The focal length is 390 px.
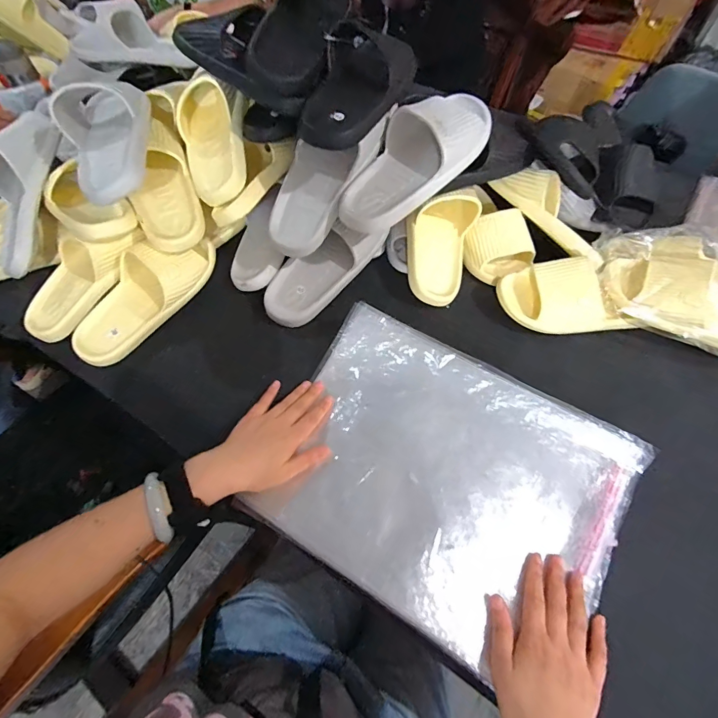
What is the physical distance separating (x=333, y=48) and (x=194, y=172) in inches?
10.21

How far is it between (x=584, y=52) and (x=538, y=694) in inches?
92.44

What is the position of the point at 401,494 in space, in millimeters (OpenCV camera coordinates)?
(49, 157, 455)

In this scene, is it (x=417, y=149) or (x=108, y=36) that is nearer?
(x=417, y=149)

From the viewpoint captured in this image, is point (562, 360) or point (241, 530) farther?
point (241, 530)

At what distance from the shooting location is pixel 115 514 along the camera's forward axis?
37.6 centimetres

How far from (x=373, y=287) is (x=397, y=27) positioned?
2.790 feet

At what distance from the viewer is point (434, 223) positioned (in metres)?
0.63

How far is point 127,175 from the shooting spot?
0.48 meters

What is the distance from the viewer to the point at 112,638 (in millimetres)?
723

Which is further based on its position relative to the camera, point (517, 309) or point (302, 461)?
point (517, 309)

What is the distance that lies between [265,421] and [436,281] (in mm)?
329

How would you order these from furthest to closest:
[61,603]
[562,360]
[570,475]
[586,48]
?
[586,48], [562,360], [570,475], [61,603]

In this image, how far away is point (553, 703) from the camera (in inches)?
13.35

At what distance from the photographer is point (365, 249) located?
0.59 m

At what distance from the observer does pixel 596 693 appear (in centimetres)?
35.5

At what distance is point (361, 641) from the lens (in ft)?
1.94

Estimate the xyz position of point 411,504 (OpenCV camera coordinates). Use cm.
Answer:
(6.1, 16.7, 44.9)

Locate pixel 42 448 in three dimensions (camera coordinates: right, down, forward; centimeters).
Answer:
(-72.4, 20.5, 89.5)

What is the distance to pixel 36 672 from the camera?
0.48m

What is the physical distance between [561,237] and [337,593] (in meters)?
0.65

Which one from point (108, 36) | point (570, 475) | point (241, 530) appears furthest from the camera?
point (241, 530)

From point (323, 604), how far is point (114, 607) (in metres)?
0.43
